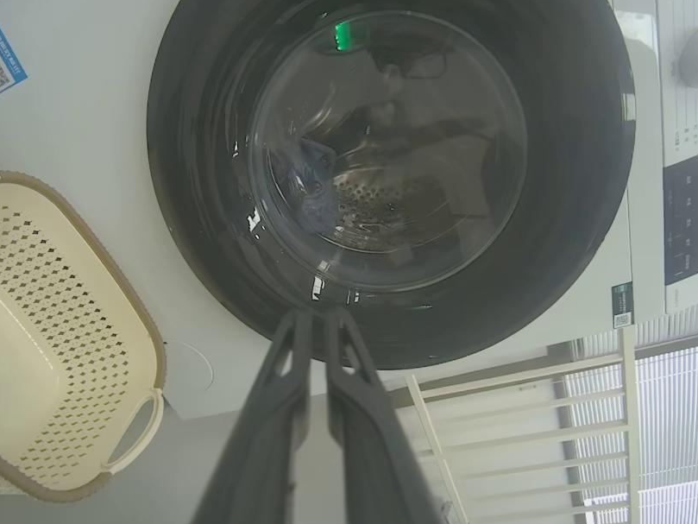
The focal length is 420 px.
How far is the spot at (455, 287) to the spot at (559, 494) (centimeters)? 211.0 cm
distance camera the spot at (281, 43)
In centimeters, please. 41.1 cm
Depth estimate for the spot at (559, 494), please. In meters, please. 2.044 m
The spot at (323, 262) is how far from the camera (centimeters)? 52.9 cm
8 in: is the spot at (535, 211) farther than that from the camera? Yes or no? yes
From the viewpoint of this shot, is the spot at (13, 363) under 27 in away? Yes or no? yes
